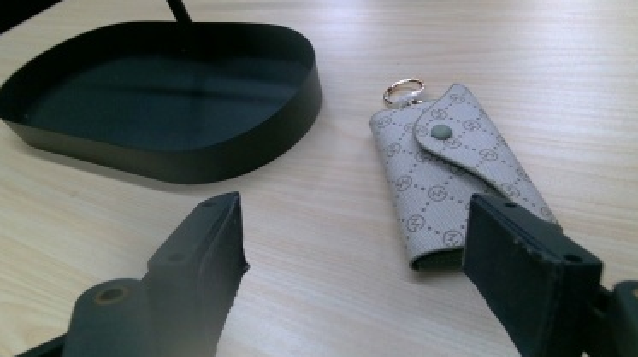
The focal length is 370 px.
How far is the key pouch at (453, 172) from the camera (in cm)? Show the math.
True size ≈ 6.2 cm
Endpoints: (393, 200), (508, 147)
Size in the image = √((508 − 393)² + (200 − 147)²) = 127 px
Distance = focal length × true size / size in the image = 370 × 6.2 / 127 = 18.1 cm
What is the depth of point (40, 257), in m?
0.22
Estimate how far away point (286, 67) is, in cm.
30.6
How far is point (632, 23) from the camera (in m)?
0.27
